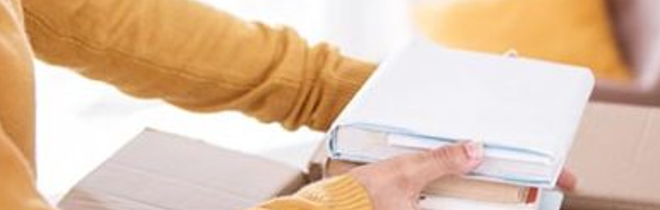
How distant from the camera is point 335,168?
3.30 feet

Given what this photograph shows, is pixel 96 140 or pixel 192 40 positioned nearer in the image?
pixel 192 40

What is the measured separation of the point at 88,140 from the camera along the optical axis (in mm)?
2724

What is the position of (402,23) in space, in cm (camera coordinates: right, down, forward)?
(15, -17, 304)

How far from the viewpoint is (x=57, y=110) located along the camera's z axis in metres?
2.78

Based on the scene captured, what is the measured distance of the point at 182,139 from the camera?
1.23 m

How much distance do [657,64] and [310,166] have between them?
1025 millimetres

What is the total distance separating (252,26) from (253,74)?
0.13 feet

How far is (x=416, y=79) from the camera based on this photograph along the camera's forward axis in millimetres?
1065

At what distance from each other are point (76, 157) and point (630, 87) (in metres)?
1.04

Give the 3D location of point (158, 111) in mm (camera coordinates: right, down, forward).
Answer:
(-337, 13, 2881)

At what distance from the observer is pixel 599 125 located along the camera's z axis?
4.22 feet

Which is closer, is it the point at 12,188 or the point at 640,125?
the point at 12,188

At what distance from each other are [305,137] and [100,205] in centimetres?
169

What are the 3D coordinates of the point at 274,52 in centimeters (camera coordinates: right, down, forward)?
(-4, -4, 118)

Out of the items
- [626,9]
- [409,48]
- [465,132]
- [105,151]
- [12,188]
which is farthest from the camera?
[105,151]

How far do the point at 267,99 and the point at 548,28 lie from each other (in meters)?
1.13

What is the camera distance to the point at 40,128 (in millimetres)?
2742

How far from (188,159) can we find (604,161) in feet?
1.13

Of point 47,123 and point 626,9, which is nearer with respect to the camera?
point 626,9

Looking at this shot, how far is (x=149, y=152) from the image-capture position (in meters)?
1.20

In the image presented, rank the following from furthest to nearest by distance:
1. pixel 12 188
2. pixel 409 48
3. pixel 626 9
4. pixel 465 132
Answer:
pixel 626 9 > pixel 409 48 > pixel 465 132 > pixel 12 188

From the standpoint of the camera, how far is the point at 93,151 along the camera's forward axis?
106 inches
